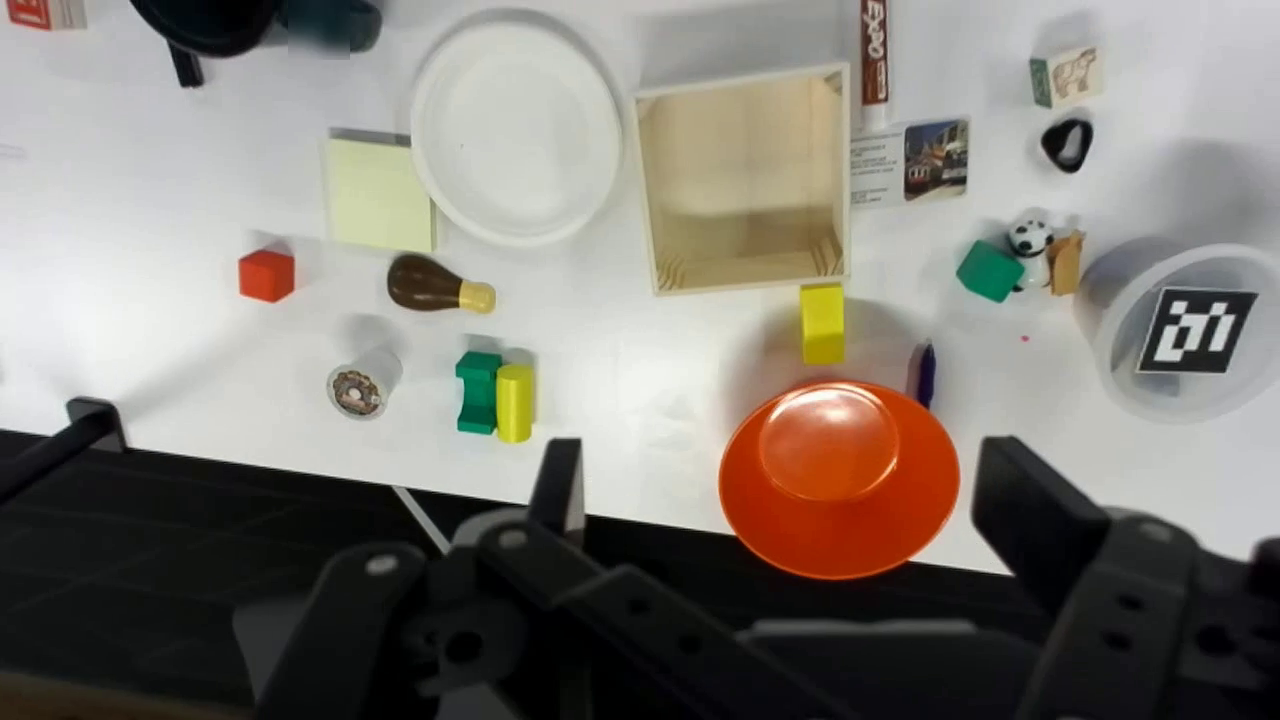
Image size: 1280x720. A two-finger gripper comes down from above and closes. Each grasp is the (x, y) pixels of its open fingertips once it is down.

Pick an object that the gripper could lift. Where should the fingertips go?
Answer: [[1019, 92], [1110, 57]]

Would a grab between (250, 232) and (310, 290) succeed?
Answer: No

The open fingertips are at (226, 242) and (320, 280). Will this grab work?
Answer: Yes

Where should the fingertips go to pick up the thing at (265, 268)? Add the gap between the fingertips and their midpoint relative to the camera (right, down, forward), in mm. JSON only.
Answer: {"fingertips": [[226, 256], [318, 288]], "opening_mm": 78, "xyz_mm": [-306, -77, 603]}

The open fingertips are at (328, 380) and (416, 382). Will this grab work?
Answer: Yes

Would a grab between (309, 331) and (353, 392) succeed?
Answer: No

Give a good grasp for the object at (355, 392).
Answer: [[337, 350], [402, 405]]

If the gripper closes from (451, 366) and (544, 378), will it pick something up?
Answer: Yes

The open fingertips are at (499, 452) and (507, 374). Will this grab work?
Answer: No

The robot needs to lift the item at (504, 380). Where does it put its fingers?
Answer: [[457, 388], [547, 397]]

